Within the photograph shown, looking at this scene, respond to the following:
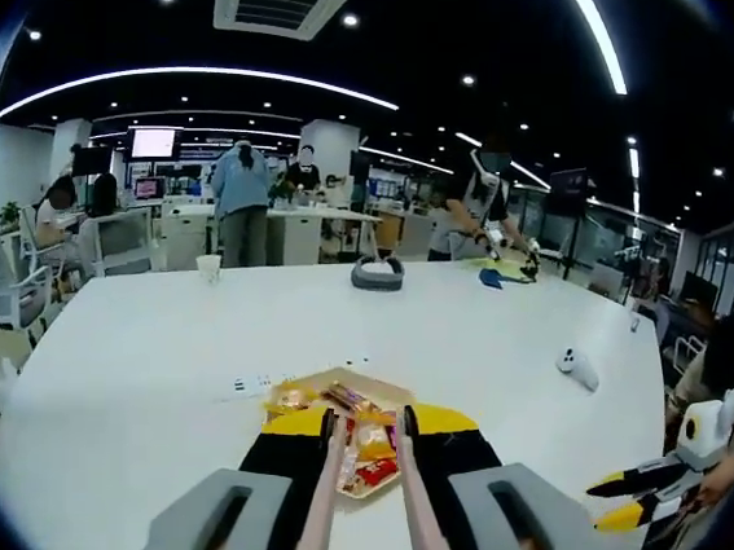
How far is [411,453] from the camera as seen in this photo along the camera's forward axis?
7.2cm

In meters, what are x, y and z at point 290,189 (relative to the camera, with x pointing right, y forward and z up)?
(-0.878, 2.966, 0.987)

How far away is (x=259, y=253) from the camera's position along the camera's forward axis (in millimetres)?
2240

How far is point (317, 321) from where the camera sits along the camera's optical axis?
600 millimetres

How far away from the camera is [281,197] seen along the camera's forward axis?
114.88 inches

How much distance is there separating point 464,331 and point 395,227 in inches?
161.74

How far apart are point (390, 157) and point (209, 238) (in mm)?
4334

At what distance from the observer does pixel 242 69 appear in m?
2.40

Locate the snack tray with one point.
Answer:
(373, 447)

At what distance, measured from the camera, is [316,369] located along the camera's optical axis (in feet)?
1.44

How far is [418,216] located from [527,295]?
3874 millimetres

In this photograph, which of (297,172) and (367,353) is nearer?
(367,353)

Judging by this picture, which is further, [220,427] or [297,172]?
[297,172]

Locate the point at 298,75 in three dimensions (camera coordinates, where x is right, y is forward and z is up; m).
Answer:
(-0.876, 2.777, 2.589)

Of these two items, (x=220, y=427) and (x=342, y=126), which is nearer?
(x=220, y=427)

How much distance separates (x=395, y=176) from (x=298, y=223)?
134.76 inches

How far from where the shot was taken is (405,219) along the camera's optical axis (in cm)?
470.6

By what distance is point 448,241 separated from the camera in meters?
1.58
